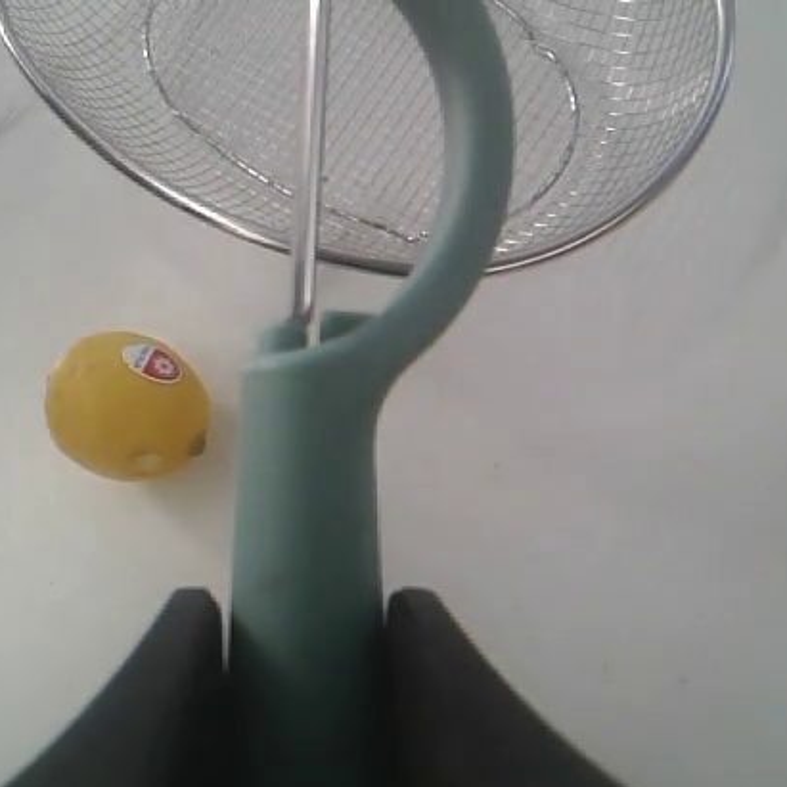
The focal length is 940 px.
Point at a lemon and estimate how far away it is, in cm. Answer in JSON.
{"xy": [127, 403], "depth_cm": 33.6}
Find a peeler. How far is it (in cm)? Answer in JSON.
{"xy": [313, 577], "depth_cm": 10.9}
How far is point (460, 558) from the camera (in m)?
0.36
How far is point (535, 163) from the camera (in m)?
0.40
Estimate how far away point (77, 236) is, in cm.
43.1
